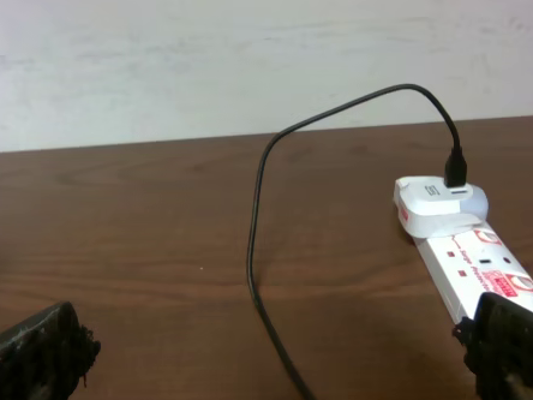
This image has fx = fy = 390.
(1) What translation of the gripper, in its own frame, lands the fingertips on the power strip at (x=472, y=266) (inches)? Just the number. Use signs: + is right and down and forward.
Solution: [6.2, 4.2, 7.1]
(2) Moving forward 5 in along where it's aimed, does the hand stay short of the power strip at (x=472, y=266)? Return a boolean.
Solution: true
